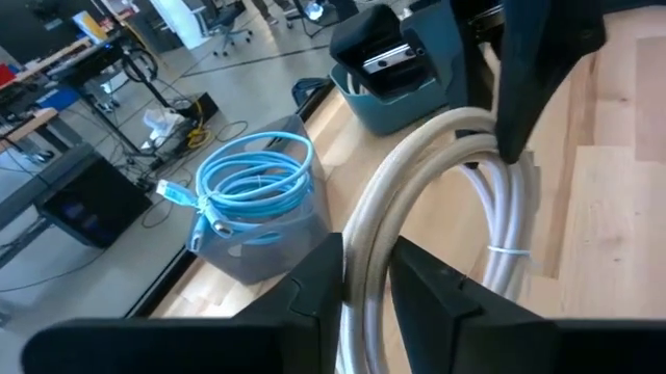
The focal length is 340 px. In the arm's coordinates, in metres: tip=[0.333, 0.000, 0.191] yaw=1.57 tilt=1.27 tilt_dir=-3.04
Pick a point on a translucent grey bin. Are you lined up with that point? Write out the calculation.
Translucent grey bin: at (253, 263)
Where the gripper would land if lowered straight down: (367, 248)
Offset right in the picture: about -0.153 m
Offset up in the picture: about 0.153 m (measured parallel to the ground, though from here the point appears below the landing spot)
Picture right, in the arm's axes = (cos(yaw), sin(yaw)) = (cos(1.57), sin(1.57)) = (0.001, 1.000)
Picture up, in the arm's axes = (-sin(yaw), cos(yaw)) = (-1.000, 0.001)
Move = offset right * picture right + offset up * picture up = -0.153 * (0.001, 1.000) + 0.153 * (-1.000, 0.001) = (-0.153, -0.153) m
Goal = tip + move = (0.333, 0.000) + (-0.153, -0.153) = (0.180, -0.153) m
Distance to move = sqrt((-0.153)^2 + (-0.153)^2) = 0.216 m
Lined up (within 0.02 m)? 0.216 >= 0.02, so no
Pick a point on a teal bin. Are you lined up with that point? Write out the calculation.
Teal bin: at (385, 115)
Where the gripper would land if lowered straight down: (367, 248)
Offset right in the picture: about 0.015 m
Offset up in the picture: about 0.337 m
Picture right, in the arm's axes = (cos(yaw), sin(yaw)) = (cos(1.57), sin(1.57)) = (0.001, 1.000)
Picture up, in the arm's axes = (-sin(yaw), cos(yaw)) = (-1.000, 0.001)
Move = offset right * picture right + offset up * picture up = 0.015 * (0.001, 1.000) + 0.337 * (-1.000, 0.001) = (-0.337, 0.015) m
Goal = tip + move = (0.333, 0.000) + (-0.337, 0.015) = (-0.004, 0.015) m
Distance to move = sqrt((-0.337)^2 + 0.015^2) = 0.337 m
Lined up (within 0.02 m)? 0.337 >= 0.02, so no
